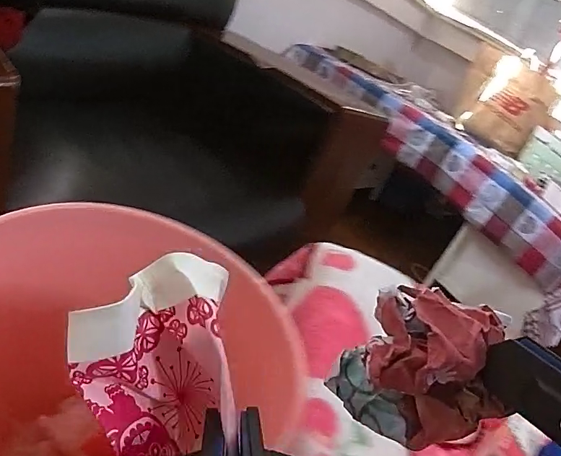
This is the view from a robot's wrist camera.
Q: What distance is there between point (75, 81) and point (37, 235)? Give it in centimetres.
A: approximately 70.8 centimetres
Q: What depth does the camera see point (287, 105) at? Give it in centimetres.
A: approximately 85.9 centimetres
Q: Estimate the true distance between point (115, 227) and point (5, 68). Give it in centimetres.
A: approximately 27.2 centimetres
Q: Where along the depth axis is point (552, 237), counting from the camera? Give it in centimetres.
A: approximately 115.9 centimetres
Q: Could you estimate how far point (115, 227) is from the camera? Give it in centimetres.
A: approximately 30.2 centimetres
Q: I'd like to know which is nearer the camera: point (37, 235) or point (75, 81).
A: point (37, 235)
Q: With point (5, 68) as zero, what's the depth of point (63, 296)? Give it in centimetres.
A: approximately -9.5 centimetres
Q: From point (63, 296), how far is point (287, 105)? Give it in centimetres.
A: approximately 65.2 centimetres
